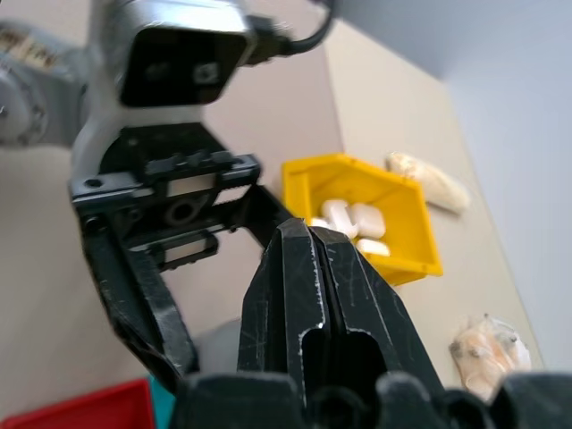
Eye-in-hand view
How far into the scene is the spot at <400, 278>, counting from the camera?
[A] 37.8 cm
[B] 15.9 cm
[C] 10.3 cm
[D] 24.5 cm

[A]

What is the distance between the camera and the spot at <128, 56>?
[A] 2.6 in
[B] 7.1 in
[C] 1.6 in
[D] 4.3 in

[D]

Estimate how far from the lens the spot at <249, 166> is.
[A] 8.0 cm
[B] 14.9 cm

[B]

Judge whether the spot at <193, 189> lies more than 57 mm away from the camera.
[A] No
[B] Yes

[B]

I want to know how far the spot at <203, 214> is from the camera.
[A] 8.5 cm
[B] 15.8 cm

[B]

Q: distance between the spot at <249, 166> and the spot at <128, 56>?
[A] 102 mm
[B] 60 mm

[B]

